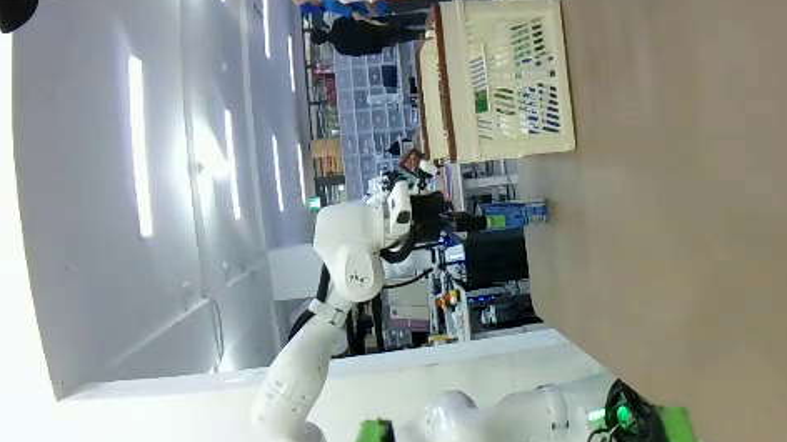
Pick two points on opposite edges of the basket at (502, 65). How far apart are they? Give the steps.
Actual size ≈ 23.0 cm
Edges: (486, 2), (502, 157)
Size in pixels = sqrt((502 - 486)^2 + (157 - 2)^2) = 156 px
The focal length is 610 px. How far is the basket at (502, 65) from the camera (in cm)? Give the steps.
Depth = focal length * actual size / size in pixels = 610 * 23.0 / 156 = 89.9 cm
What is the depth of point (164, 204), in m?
3.03
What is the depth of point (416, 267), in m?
2.86
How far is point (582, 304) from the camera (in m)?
0.96
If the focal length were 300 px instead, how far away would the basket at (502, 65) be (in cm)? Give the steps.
Depth = focal length * actual size / size in pixels = 300 * 23.0 / 156 = 44.2 cm
